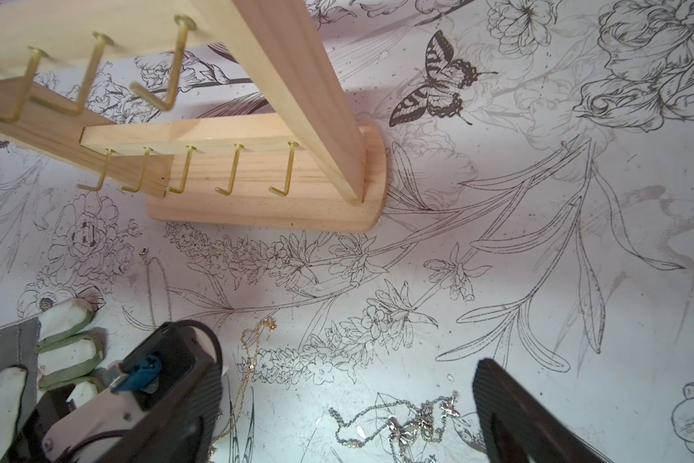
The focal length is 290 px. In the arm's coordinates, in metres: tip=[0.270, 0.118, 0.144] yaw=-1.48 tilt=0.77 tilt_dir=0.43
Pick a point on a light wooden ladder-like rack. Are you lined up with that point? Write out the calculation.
Light wooden ladder-like rack: pixel (172, 3)
Where the gripper would land, going straight down: (401, 330)
Gap right in the image ≈ -0.044 m
Gap up in the image ≈ 0.107 m
Image right, in the arm's axes = (cos(yaw), sin(yaw)) = (cos(-1.48), sin(-1.48)) = (0.091, -0.996)
Image up, in the arm's axes = (-sin(yaw), cos(yaw)) = (0.996, 0.091)
Move = gap right · image right + gap up · image up = -0.044 · (0.091, -0.996) + 0.107 · (0.996, 0.091) = (0.103, 0.054) m
New position = tip + move = (0.270, 0.118) + (0.103, 0.054) = (0.373, 0.172) m
Length of the move = √(0.103² + 0.054²) = 0.116 m
Lined up (within 0.02 m)? 0.116 ≥ 0.02, so no
